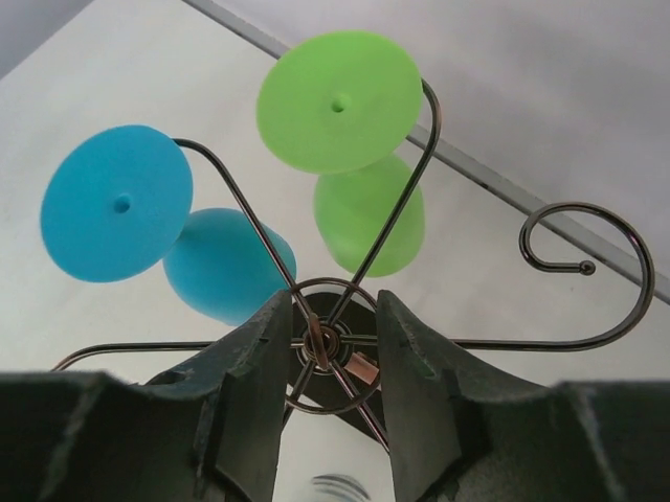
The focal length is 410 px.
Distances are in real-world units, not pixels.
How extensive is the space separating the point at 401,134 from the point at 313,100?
4.3 cm

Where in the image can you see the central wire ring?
(331,343)

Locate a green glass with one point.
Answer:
(340, 101)

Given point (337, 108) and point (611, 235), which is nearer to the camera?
point (337, 108)

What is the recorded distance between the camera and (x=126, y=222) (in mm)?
181

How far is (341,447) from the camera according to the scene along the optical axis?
0.45 m

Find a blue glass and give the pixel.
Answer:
(117, 204)

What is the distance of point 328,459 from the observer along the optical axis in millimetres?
448

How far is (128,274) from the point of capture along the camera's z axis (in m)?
0.17

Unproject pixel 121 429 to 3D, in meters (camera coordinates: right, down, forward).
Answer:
(-0.021, 0.017, 0.039)

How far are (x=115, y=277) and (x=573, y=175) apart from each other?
1.560ft

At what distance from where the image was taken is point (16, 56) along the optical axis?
703mm

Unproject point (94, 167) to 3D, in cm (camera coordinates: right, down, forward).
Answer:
(-11.4, -3.9, 18.9)

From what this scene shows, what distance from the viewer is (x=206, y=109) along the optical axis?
60.6 centimetres

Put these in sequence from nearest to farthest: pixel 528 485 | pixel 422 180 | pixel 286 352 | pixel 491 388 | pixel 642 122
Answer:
pixel 528 485, pixel 491 388, pixel 286 352, pixel 642 122, pixel 422 180

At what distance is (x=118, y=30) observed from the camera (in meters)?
0.67

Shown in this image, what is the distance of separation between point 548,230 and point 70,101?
720 millimetres

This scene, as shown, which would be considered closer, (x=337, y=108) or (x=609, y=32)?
(x=337, y=108)

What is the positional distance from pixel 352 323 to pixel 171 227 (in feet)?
1.08

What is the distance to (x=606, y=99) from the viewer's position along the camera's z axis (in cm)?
36.5
